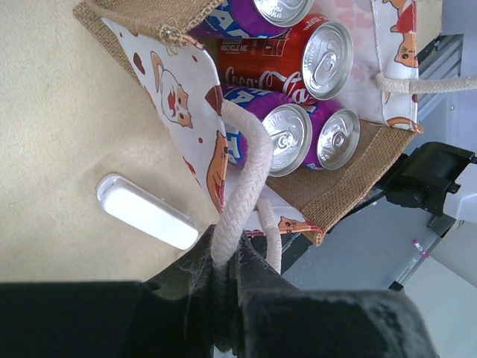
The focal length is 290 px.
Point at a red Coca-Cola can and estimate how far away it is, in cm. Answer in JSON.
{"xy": [303, 63], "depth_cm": 19.9}
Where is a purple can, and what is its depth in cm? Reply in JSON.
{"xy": [285, 121], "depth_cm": 20.6}
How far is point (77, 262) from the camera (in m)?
0.28
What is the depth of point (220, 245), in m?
0.10
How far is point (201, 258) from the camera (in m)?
0.10
